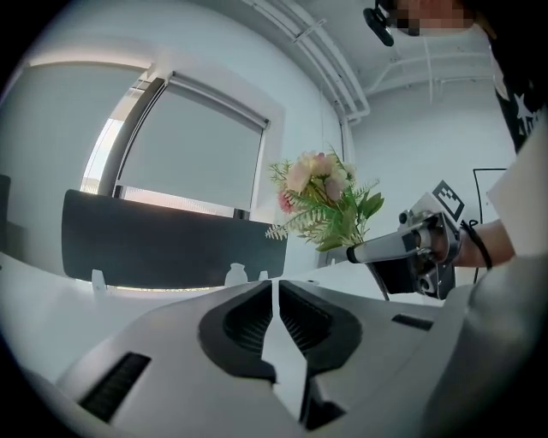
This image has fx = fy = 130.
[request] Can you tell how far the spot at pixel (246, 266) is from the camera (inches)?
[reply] 17
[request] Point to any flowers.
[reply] (322, 201)
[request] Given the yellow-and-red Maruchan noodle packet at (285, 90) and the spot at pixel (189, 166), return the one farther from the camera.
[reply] can't see any yellow-and-red Maruchan noodle packet
